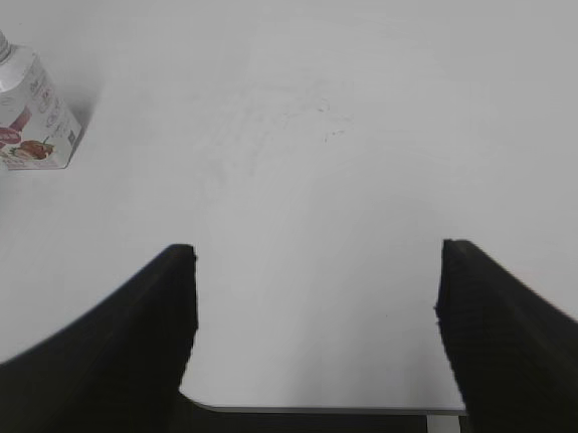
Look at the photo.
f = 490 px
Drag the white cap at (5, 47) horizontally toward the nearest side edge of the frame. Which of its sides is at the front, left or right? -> left
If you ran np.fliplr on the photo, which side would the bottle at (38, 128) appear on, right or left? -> right
